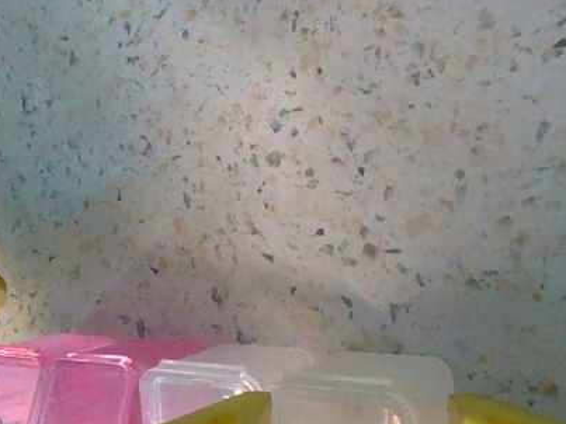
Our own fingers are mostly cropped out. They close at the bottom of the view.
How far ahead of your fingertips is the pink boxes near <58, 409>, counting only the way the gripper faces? 1.7 cm or so.
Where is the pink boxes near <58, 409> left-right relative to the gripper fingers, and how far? 6.4 cm to the left to line up with the pink boxes near <58, 409>.
